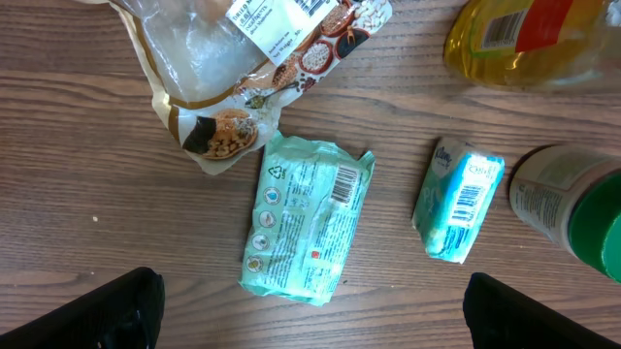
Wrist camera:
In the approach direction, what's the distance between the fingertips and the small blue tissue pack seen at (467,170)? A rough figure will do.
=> Around 4 in
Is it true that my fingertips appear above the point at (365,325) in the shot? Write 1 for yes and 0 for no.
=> 1
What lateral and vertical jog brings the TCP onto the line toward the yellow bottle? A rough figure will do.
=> Right: 4 in, up: 2 in
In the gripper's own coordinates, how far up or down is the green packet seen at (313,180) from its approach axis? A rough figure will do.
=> Down: 1 in
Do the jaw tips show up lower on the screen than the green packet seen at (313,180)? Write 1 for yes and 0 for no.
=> 1
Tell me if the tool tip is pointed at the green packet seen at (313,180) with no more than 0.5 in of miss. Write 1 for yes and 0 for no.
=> 0
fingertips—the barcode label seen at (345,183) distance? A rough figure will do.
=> Around 5 in
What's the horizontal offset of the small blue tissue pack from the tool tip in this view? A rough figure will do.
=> Right: 4 in
